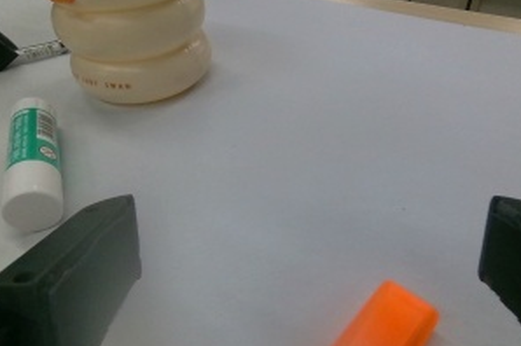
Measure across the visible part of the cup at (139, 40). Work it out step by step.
Real size ≈ 9.7 cm
Edge pixels: (58, 40), (207, 40)
Size in pixels = 207 - 58 = 149 px
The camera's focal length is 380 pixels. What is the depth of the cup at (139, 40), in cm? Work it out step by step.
Distance from the camera = focal length × real size / size in pixels = 380 × 9.7 / 149 = 24.7 cm
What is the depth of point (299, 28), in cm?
35.7
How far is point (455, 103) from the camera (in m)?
0.255
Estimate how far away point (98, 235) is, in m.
0.074
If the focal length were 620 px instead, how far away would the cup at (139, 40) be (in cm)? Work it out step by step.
Distance from the camera = focal length × real size / size in pixels = 620 × 9.7 / 149 = 40.4 cm
